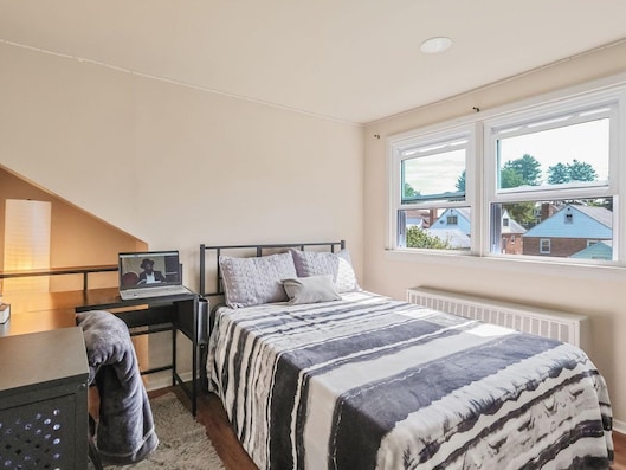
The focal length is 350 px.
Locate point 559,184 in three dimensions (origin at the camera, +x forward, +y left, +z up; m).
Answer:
(2.56, -1.71, 0.35)

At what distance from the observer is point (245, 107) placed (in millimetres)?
3014

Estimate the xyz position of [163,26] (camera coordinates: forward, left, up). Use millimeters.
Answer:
(1919, 825, 1148)

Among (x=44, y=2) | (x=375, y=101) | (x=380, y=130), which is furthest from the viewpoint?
(x=380, y=130)

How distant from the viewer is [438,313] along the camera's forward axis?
98.4 inches

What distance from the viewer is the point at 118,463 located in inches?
48.4

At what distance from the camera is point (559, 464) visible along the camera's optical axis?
1.60 meters

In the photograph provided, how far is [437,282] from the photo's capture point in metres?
3.22

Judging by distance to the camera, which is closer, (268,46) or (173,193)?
(268,46)

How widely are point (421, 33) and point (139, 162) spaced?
2030mm

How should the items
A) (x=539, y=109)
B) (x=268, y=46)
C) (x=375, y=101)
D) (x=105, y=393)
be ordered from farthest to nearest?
(x=375, y=101) → (x=539, y=109) → (x=268, y=46) → (x=105, y=393)

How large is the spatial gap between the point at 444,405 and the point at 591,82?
2281mm

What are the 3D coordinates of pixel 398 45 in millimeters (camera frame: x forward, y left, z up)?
(2184, -512, 1147)

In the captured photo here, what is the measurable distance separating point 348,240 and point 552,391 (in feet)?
7.81

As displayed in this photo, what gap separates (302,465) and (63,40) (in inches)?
104

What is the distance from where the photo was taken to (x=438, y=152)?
3309mm

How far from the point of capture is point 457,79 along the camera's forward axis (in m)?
2.72

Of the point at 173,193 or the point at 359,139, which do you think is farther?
the point at 359,139

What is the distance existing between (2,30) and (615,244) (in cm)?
386

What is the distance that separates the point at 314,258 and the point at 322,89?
4.58 ft

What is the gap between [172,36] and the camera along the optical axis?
6.60ft

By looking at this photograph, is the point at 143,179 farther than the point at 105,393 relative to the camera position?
Yes

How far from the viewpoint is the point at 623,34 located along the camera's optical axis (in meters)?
2.16
